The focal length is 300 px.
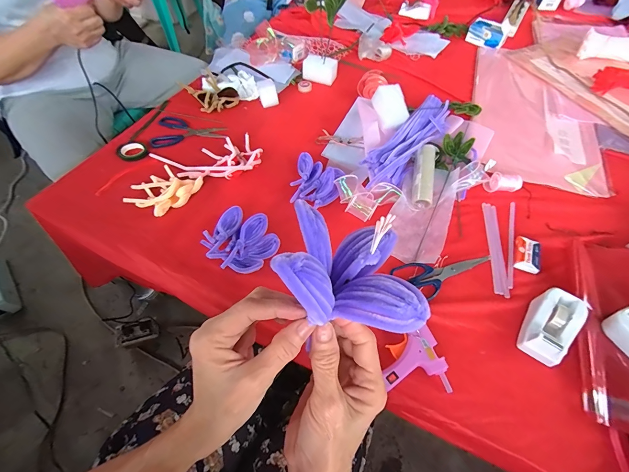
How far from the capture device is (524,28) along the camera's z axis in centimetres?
95.0

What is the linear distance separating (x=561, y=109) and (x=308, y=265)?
883 mm

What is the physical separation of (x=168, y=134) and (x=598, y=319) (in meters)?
0.899

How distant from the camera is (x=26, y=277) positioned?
1.025 metres

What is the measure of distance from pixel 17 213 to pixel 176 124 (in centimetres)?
98.1

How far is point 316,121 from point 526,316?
0.616 meters

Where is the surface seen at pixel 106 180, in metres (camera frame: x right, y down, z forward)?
(-0.429, -0.115, 0.613)

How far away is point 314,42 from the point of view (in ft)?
2.834

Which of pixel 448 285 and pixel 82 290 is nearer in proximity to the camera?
pixel 448 285

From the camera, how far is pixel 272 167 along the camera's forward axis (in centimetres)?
64.7

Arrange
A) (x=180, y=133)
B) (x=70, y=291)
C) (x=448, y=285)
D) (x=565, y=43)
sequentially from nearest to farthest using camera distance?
(x=448, y=285) < (x=180, y=133) < (x=565, y=43) < (x=70, y=291)

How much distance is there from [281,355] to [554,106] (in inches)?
35.29

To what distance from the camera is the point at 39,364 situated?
0.885 metres

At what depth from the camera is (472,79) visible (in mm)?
825

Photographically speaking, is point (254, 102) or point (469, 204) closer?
point (469, 204)

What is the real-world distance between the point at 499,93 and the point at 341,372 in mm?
837

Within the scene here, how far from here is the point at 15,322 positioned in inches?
37.59

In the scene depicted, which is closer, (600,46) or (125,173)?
(125,173)

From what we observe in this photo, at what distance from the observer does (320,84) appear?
0.814 meters

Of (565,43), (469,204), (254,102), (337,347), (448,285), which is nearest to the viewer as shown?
(337,347)

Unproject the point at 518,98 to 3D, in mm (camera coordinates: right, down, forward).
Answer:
(515, -346, 749)

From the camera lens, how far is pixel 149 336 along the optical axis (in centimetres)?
90.9

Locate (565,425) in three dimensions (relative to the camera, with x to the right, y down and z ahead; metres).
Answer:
(0.322, 0.244, 0.382)
